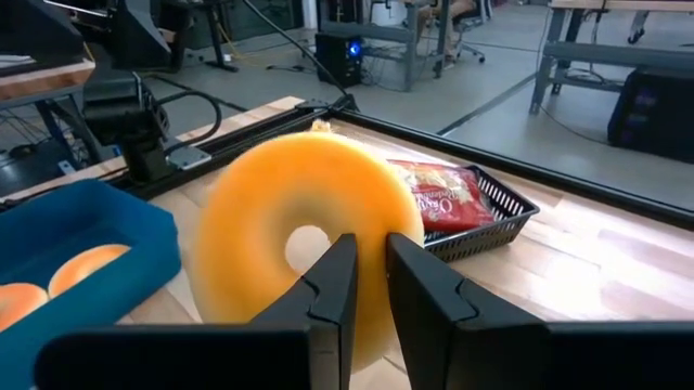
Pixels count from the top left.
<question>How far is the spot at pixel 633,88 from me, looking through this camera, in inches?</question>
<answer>Roughly 84 inches from the viewpoint.</answer>
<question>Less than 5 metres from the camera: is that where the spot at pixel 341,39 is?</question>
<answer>Yes.</answer>
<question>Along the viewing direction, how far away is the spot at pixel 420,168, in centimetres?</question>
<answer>41 centimetres, roughly.</answer>
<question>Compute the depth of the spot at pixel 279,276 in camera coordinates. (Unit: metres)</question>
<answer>It's about 0.12 metres away.</answer>
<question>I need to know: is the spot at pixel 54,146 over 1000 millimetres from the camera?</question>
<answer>Yes.</answer>
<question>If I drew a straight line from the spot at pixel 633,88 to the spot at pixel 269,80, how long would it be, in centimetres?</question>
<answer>Straight line: 316 centimetres.</answer>
